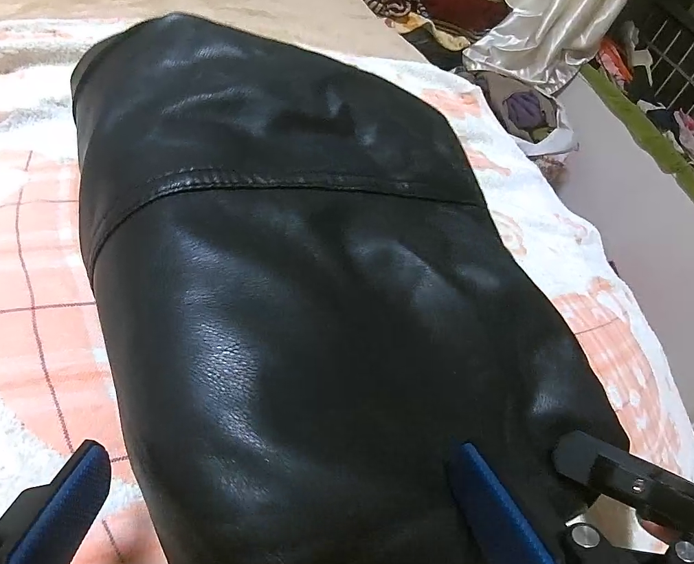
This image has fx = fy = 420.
The surface at <559, 102> appears at a camera distance of 62.2 in.
In this image, the depth of the surface at <525, 528> is roughly 2.8 in.
From where the picture was taken, the surface at <310, 515> is about 3.2 in away.
Measured from the camera, the surface at <599, 219> is 59.8 in away.
Looking through the camera, the surface at <221, 0> is about 21.0 in away.
Looking through the camera, the surface at <36, 333> is about 5.8 in away.
Relative to the camera, the surface at <213, 335> sits at a depth of 3.8 in.
The surface at <559, 102> lies at a distance from the surface at <213, 335> of about 77.7 in.
